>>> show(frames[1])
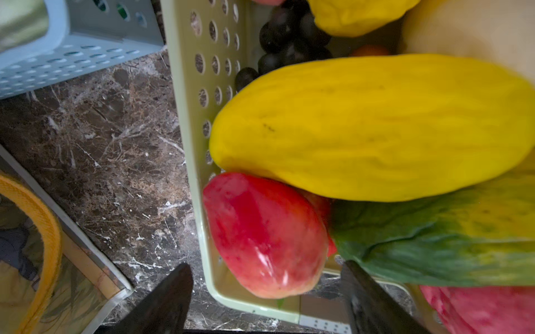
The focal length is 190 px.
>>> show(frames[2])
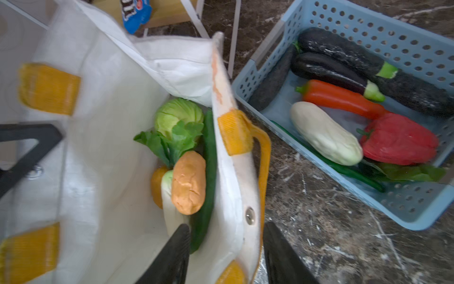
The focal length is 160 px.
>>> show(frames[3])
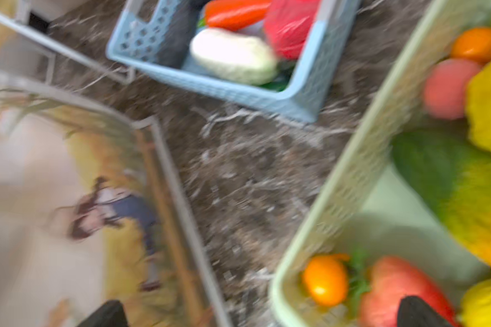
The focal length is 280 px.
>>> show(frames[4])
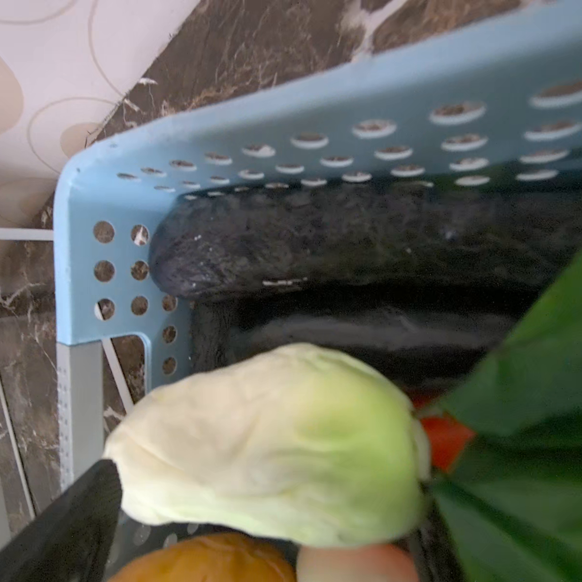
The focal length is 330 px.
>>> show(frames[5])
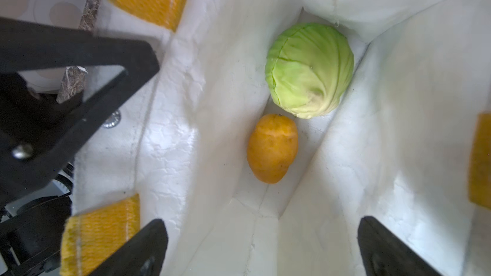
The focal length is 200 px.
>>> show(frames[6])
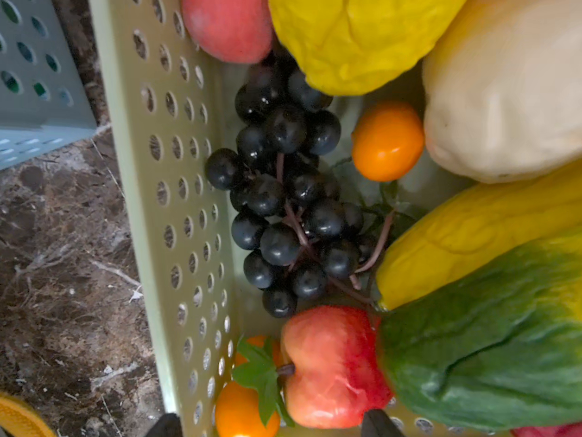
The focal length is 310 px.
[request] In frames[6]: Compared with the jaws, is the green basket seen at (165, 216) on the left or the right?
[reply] left
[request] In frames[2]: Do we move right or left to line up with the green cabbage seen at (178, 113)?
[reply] left
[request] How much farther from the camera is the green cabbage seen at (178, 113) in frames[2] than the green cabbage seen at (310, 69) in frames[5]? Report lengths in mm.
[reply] 85
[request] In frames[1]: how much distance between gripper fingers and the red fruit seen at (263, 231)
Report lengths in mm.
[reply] 28
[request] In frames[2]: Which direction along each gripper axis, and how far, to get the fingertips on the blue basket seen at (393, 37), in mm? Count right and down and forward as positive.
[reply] (+252, -111, +213)
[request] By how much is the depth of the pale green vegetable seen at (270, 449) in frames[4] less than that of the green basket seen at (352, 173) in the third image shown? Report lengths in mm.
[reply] 123
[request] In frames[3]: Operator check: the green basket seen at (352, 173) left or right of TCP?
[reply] right
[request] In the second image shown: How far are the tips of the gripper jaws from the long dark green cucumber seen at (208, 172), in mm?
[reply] 178
